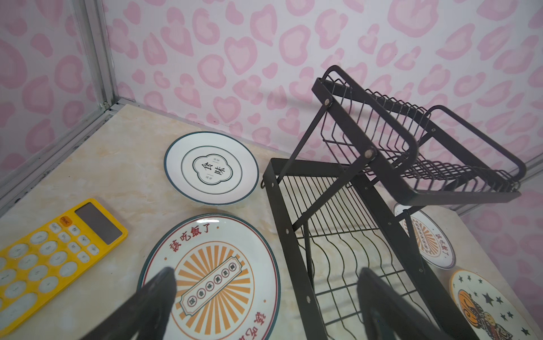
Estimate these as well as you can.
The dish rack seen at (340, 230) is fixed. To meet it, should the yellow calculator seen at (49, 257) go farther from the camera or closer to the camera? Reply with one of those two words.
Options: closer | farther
farther
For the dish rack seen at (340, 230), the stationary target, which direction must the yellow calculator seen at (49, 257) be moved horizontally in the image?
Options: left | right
right
